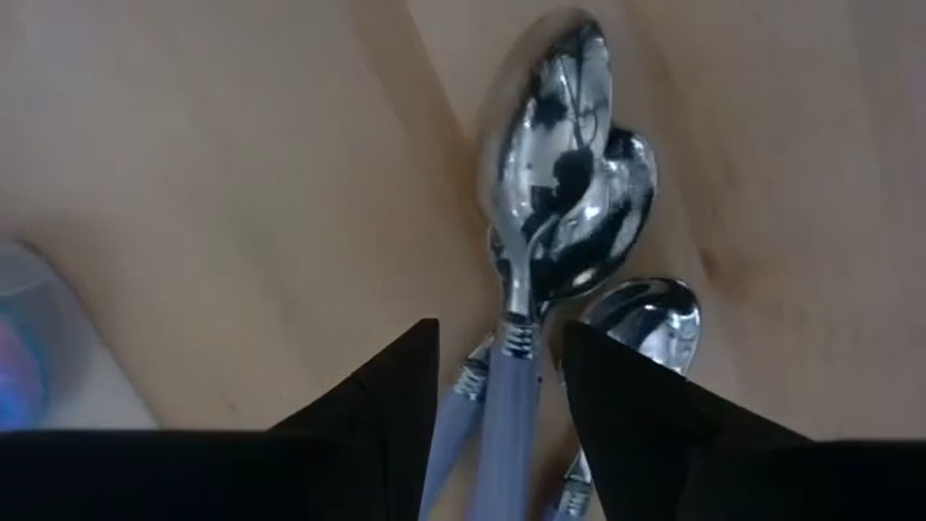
Q: Check the distance from my fingertips to the spoon at column 647, row 313.
A: 3.7 cm in a straight line.
